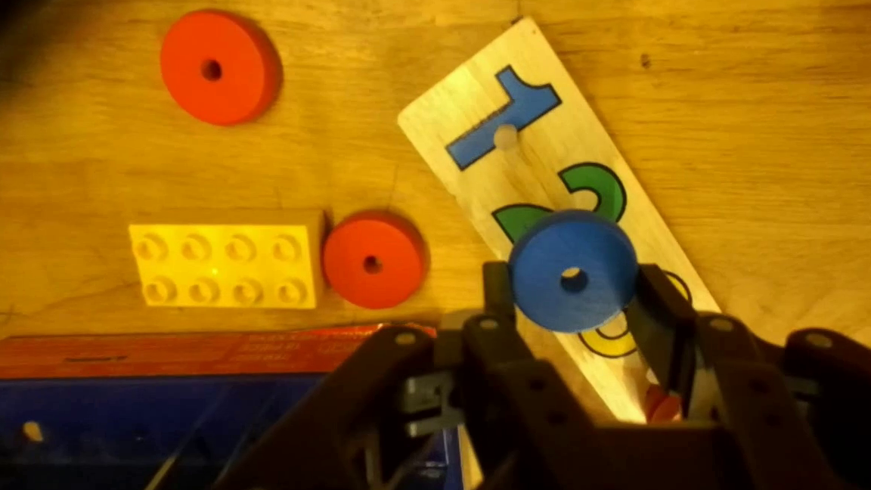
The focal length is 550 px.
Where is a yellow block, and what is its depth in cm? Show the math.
Location: (224, 265)
Edge pixels: (134, 258), (320, 258)
Span in the image = 320 - 134 = 186 px
Physical span ≈ 6.3 cm
Distance = focal length × physical span / span in the image = 550 × 6.3 / 186 = 18.6 cm
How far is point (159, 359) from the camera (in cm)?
20.5
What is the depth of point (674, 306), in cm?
13.8
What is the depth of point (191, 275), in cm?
19.3
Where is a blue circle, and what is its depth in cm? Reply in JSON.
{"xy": [542, 277], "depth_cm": 15.6}
